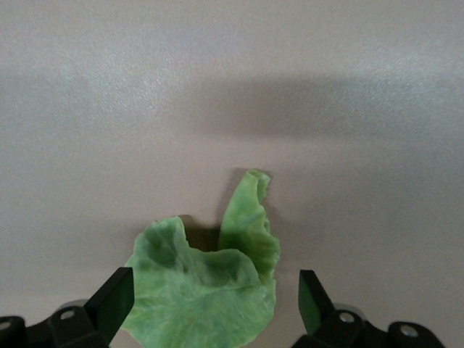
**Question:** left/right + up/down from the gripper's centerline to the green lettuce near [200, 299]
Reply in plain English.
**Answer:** The in-plane displacement between the gripper axis and the green lettuce near [200, 299] amounts to 13 millimetres to the left and 24 millimetres down.

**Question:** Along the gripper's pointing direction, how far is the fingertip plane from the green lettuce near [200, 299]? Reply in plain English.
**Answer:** Moving straight along its axis, the tool tip reaches the level of the green lettuce near [200, 299] after 26 millimetres.

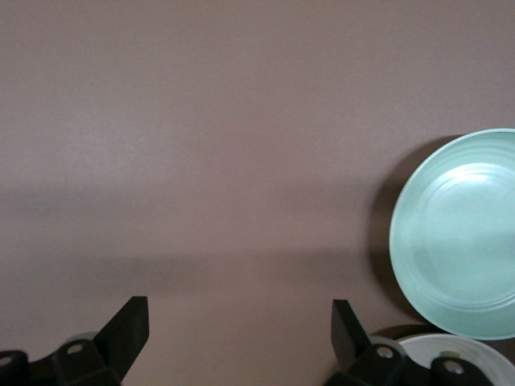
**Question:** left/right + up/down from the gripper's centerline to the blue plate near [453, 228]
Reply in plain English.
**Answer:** The in-plane displacement between the gripper axis and the blue plate near [453, 228] amounts to 200 millimetres to the right and 18 millimetres up.

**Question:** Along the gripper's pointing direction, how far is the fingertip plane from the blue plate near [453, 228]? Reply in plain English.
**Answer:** Moving straight along its axis, the tool tip reaches the level of the blue plate near [453, 228] after 142 millimetres.

